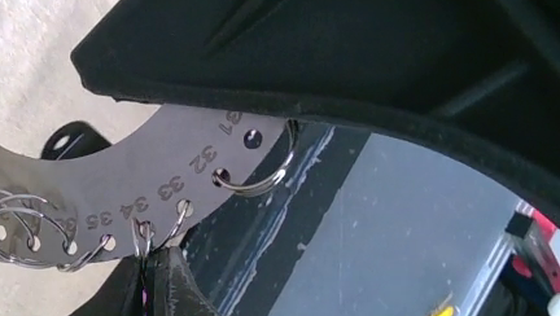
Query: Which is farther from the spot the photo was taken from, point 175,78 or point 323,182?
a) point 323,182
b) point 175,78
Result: a) point 323,182
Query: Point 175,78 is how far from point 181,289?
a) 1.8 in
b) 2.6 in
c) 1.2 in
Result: a) 1.8 in
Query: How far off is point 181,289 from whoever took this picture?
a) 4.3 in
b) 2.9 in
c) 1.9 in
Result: a) 4.3 in
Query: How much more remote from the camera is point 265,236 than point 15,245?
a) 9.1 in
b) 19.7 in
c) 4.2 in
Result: a) 9.1 in
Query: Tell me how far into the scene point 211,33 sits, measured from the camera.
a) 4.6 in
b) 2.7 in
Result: a) 4.6 in
